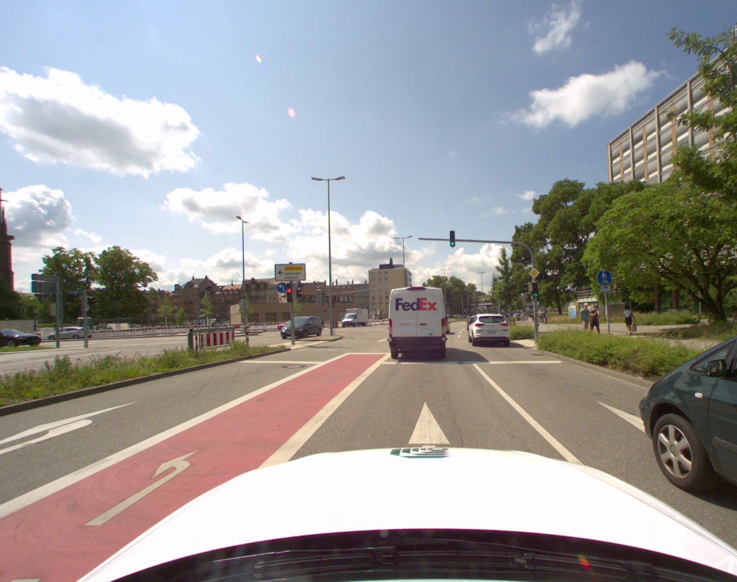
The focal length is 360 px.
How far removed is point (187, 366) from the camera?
423 inches

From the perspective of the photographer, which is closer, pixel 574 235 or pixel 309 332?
pixel 309 332

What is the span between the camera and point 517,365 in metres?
9.79

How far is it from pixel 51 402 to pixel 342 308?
66138 mm

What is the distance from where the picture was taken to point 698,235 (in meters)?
5.58

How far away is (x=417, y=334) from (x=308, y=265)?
10.8 m

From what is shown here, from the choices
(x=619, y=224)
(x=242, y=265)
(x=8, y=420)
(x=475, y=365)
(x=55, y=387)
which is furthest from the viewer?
(x=242, y=265)

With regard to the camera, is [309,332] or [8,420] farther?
[309,332]

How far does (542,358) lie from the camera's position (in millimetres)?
11216

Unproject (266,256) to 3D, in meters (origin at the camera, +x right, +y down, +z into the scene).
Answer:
(-5.39, -1.80, 20.27)

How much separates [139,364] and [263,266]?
36.9 feet

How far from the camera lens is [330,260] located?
28.7 metres

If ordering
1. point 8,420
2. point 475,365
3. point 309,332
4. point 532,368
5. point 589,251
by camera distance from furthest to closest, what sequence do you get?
point 309,332 → point 589,251 → point 475,365 → point 532,368 → point 8,420

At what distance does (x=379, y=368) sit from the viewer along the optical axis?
410 inches

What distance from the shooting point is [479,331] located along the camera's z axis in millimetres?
16554

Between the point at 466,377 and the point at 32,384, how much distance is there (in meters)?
8.55

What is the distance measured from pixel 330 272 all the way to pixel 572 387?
76.3 ft

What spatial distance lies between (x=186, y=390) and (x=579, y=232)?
174 feet

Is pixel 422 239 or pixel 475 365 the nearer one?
pixel 475 365

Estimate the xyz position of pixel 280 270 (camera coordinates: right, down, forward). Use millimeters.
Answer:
(-4777, -1076, 20728)

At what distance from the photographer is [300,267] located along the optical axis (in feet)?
67.8

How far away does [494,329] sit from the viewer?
53.6 feet

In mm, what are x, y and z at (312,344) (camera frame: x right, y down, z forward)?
(-2950, 2955, 19874)
